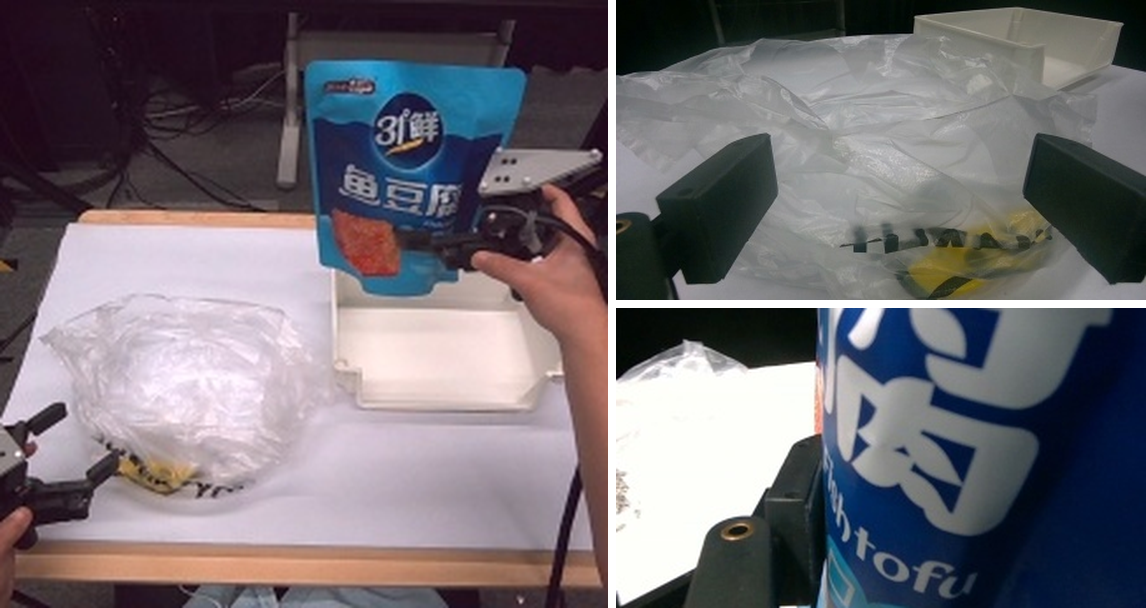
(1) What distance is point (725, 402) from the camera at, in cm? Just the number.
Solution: 46.0
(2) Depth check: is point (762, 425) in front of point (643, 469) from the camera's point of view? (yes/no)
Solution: no
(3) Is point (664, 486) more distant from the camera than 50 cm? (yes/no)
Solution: no
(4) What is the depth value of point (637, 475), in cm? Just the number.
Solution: 39.4
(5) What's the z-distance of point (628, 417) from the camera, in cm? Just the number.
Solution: 40.5
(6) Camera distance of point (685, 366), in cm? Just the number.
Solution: 41.8
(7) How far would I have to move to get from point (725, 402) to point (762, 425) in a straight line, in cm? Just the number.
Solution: 5.4
